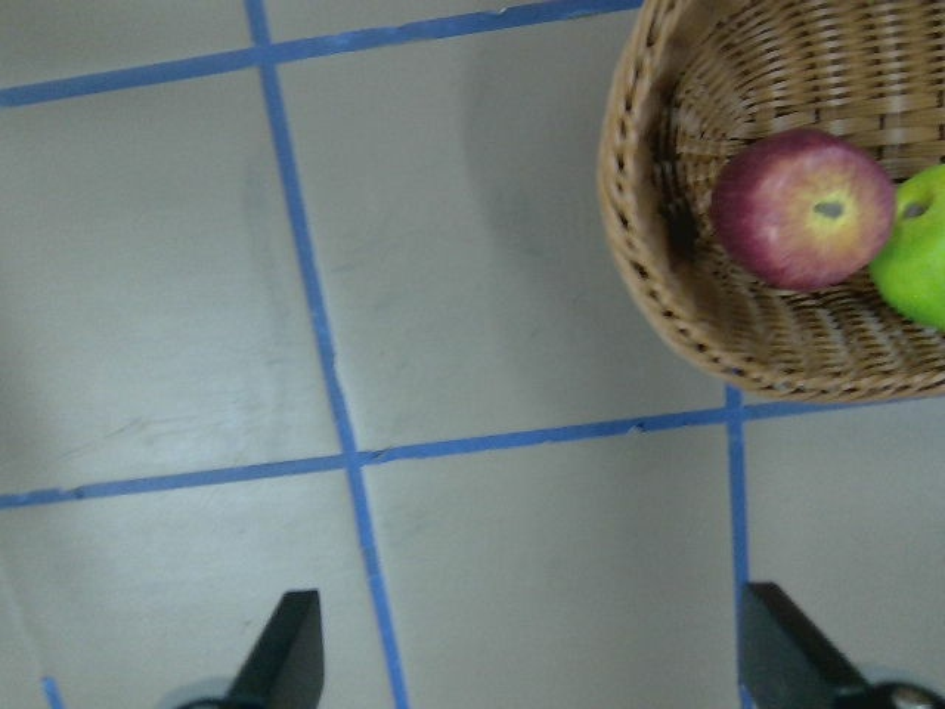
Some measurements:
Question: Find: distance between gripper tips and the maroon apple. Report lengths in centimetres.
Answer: about 23.6 centimeters

